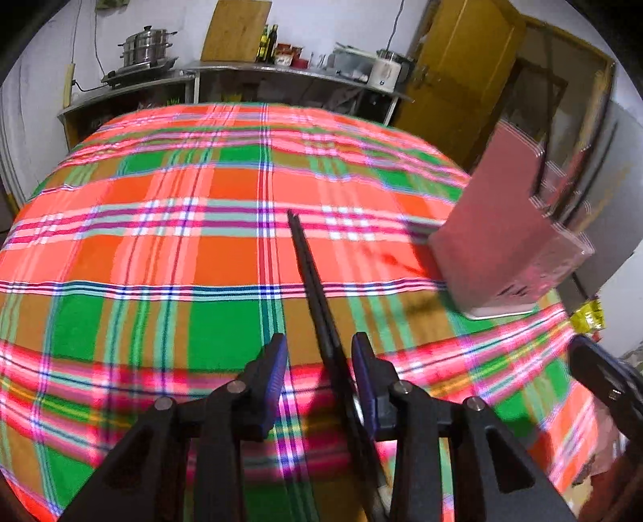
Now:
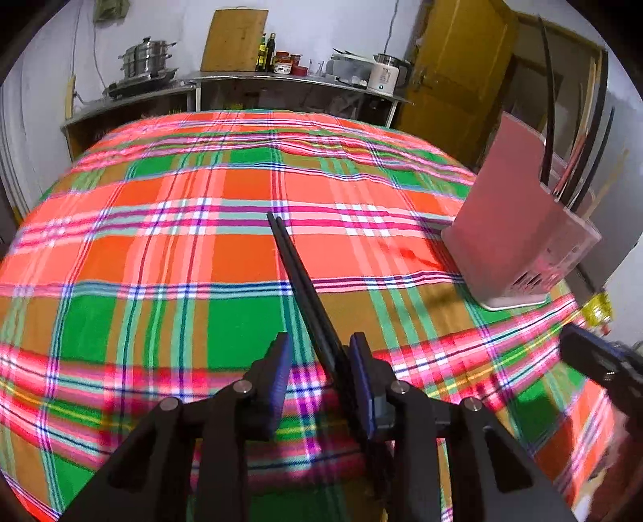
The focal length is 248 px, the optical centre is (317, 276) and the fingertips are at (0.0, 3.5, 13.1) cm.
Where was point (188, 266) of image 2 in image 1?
[173, 267]
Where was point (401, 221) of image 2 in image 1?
[387, 224]
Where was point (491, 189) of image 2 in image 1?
[482, 198]
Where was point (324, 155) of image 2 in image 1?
[315, 154]
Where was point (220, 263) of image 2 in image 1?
[203, 265]
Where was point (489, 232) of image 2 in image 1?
[476, 241]
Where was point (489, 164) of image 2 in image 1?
[481, 172]
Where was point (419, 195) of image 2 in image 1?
[409, 198]
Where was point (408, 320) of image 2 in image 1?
[386, 328]
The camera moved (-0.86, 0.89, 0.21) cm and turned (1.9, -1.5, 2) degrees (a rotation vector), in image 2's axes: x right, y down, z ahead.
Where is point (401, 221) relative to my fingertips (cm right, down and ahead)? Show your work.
In image 1: (387, 224)
Lens distortion: small
Corrected for the turn = (387, 224) rotated by (-1.9, 1.5, -2) degrees = (392, 230)
Parallax in x = 392 − 401 = -9 px, too small to triangulate
Estimated depth ≈ 21.9 cm
Right of the camera ≈ 7.8 cm
Down from the camera ≈ -5.2 cm
Offset = (right, down, depth) − fingertips = (7.8, -5.2, 21.9) − (0.0, 3.5, 13.1) = (7.8, -8.7, 8.8) cm
Is that point where the fingertips would close? no
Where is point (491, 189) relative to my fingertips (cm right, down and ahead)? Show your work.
In image 1: (482, 198)
Lens distortion: too large to triangulate
Estimated depth ≈ 15.4 cm
Right of the camera ≈ 14.0 cm
Down from the camera ≈ -7.0 cm
Offset = (right, down, depth) − fingertips = (14.0, -7.0, 15.4) − (0.0, 3.5, 13.1) = (14.0, -10.5, 2.3) cm
Is that point where the fingertips would close? no
